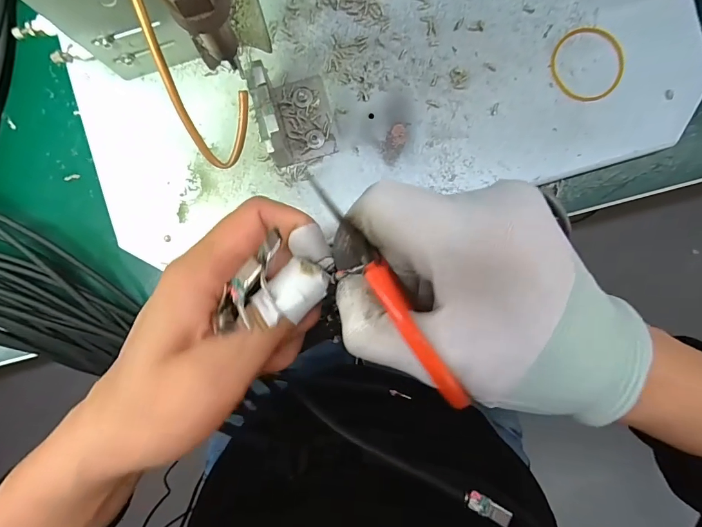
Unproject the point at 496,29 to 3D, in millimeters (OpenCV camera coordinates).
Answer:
(94, -151, 251)

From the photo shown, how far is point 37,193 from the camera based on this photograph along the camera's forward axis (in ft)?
0.872

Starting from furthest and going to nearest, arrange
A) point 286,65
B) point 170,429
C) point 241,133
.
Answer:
point 286,65, point 241,133, point 170,429

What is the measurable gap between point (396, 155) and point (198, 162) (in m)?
0.128

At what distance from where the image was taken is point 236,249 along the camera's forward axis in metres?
0.159

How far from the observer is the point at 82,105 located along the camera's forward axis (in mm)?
252

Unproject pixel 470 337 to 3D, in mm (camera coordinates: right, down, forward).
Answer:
(41, 25, 135)

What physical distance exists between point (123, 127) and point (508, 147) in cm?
25.0

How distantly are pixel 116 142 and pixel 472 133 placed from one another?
0.230 metres

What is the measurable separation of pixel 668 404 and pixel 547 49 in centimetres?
21.6

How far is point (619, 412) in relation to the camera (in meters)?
0.140

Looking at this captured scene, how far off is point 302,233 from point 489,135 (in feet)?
0.515

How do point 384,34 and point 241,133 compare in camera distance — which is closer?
point 241,133

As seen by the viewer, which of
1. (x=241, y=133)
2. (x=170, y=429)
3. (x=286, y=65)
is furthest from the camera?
(x=286, y=65)

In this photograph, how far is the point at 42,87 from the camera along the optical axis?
0.866 feet

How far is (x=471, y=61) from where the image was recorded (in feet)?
0.823

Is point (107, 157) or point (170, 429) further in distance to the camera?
point (107, 157)

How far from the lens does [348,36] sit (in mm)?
251

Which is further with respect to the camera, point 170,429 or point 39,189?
point 39,189

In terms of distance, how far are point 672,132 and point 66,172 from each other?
0.405 m

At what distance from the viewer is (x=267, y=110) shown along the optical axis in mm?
208

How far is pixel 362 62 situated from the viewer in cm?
25.1

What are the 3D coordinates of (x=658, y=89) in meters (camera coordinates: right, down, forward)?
(0.199, -0.113, 0.252)
